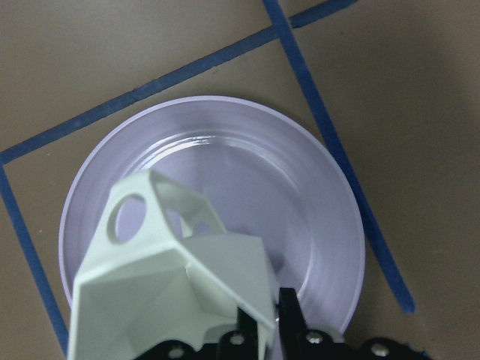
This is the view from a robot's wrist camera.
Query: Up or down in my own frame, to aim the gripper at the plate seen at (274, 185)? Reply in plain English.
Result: In the gripper's frame, the vertical direction toward the plate seen at (274, 185) is up.
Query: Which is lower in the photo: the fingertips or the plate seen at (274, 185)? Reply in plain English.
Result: In the photo, the fingertips appear lower than the plate seen at (274, 185).
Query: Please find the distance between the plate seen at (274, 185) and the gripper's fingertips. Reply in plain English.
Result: From the fingertips, the distance to the plate seen at (274, 185) comes to 0.095 metres.
